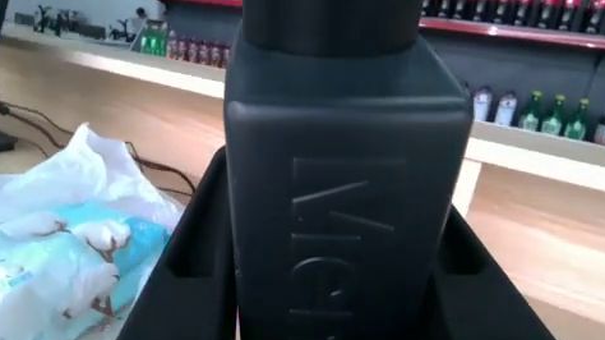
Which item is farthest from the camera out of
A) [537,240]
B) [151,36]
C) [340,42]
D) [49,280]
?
[151,36]

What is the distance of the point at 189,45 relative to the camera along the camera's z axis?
83.60 inches

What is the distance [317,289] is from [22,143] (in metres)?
0.808

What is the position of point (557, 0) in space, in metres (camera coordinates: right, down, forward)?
(1.056, -0.704, 1.767)

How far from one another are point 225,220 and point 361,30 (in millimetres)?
52

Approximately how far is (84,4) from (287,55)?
400.7cm

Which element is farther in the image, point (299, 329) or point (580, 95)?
point (580, 95)

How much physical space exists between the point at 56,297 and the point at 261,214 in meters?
0.280

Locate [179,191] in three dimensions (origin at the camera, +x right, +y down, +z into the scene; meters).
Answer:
(-0.186, 0.032, 0.619)

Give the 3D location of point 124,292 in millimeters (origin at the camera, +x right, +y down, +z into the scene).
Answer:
(-146, 100, 333)

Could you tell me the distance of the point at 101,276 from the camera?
30.8 centimetres

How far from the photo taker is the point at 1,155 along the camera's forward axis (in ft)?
2.146

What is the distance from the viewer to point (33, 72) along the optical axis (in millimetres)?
826

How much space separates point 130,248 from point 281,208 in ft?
1.021

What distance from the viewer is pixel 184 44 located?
213.5 centimetres

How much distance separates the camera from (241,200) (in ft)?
0.203

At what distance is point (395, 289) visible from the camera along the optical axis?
73 millimetres

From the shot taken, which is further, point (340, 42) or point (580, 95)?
point (580, 95)

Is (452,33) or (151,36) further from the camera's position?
(151,36)

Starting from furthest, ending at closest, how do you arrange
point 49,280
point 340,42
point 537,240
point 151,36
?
point 151,36
point 537,240
point 49,280
point 340,42

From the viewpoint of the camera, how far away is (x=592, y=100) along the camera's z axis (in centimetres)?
168.5

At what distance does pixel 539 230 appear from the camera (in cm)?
45.7

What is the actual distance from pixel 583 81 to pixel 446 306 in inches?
77.82
